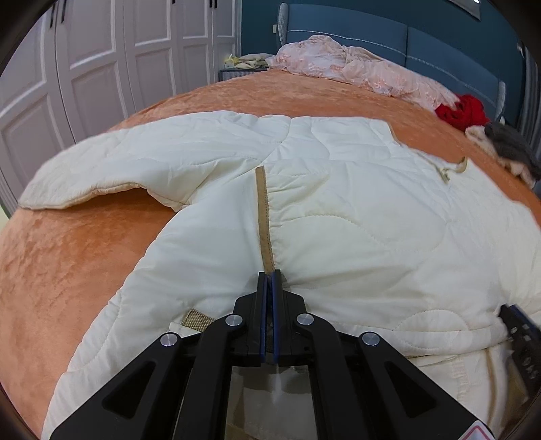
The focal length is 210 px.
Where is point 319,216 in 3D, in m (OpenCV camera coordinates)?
(0.029, -0.007, 0.126)

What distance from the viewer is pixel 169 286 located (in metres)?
0.10

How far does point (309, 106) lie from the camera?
41.3 centimetres

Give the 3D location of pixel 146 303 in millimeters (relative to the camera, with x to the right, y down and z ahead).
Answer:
(-64, 39, 89)

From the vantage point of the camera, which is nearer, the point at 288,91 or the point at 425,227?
the point at 425,227

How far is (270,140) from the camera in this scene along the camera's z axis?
0.20m

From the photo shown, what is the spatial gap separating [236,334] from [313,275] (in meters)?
0.05

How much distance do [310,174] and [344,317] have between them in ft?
0.32

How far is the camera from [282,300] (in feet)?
0.29

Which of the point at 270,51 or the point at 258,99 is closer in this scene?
the point at 258,99

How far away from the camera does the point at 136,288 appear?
0.09 metres

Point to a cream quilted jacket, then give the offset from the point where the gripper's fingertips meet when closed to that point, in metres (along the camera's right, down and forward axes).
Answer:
(355, 210), offset (0.052, -0.046, -0.008)

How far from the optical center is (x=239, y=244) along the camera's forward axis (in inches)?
4.74

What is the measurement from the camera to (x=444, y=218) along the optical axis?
120 mm

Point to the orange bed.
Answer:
[60, 257]

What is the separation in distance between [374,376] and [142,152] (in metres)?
0.24

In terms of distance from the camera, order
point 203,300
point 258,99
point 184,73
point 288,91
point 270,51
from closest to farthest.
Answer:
point 203,300
point 258,99
point 288,91
point 184,73
point 270,51

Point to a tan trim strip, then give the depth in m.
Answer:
(262, 217), 0.131 m

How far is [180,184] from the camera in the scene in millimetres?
143

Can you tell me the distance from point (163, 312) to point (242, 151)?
5.55 inches
